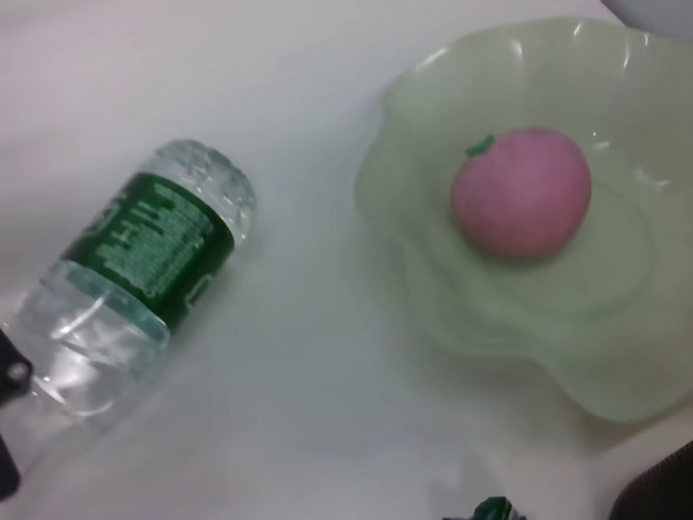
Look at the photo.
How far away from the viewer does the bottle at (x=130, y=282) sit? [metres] 0.273
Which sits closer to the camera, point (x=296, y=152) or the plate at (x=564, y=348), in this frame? plate at (x=564, y=348)
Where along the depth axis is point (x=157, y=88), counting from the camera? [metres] 0.410
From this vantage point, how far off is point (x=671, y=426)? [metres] 0.293
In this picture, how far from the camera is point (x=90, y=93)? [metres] 0.409
